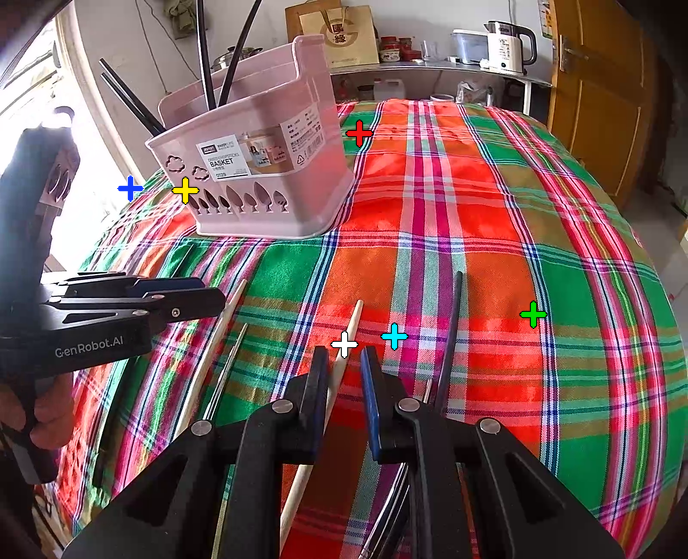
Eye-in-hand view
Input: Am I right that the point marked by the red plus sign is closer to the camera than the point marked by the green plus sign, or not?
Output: no
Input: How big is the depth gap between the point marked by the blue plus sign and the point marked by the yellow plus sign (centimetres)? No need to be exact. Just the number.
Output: 79
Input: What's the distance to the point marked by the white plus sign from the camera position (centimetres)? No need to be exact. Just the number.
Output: 13
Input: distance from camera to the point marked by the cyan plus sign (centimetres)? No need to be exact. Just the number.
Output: 13
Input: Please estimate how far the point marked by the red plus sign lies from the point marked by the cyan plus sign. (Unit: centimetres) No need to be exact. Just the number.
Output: 28
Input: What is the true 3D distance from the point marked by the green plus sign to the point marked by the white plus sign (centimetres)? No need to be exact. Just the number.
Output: 11
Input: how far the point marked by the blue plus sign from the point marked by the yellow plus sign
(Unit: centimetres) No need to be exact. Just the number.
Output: 133
